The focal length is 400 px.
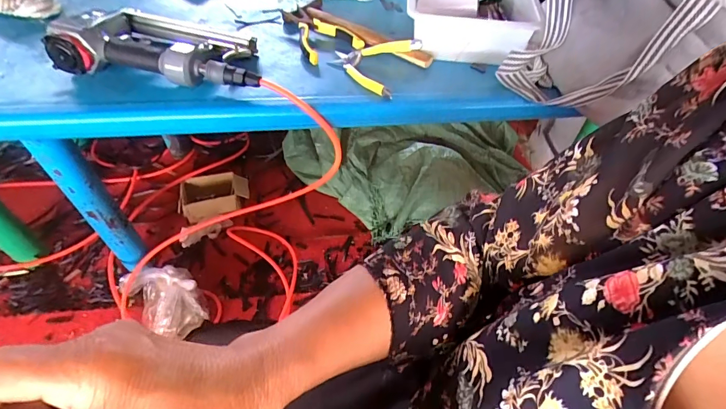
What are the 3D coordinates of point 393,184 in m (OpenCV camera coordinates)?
(0.081, -0.053, 1.075)

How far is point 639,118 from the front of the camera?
22.0cm

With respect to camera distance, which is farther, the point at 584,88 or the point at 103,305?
the point at 103,305

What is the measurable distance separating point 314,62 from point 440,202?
1.838ft

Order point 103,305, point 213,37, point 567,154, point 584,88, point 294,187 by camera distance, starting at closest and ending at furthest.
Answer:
point 567,154, point 584,88, point 213,37, point 103,305, point 294,187

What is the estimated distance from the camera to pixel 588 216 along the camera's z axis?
0.715 ft

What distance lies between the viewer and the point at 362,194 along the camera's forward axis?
107.0 cm

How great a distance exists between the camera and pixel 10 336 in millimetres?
847

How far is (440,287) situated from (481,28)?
486 millimetres

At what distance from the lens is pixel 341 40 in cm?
69.8

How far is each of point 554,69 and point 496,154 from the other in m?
0.466

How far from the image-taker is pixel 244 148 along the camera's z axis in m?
1.243

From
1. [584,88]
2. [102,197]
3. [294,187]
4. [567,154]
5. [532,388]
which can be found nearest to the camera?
[532,388]

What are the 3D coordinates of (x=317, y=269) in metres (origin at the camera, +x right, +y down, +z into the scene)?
(-0.112, 0.163, 1.004)

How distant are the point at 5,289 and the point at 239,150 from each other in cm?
65.5

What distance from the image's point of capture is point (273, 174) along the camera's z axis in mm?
1167

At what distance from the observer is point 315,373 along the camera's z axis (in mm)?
217

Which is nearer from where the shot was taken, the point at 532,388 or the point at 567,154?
the point at 532,388

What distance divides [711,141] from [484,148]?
88.1 cm

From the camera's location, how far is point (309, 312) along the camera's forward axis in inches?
9.53

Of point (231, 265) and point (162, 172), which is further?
point (162, 172)

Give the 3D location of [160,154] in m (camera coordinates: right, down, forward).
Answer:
(-0.618, -0.152, 1.232)

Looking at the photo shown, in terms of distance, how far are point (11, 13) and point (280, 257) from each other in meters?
0.675
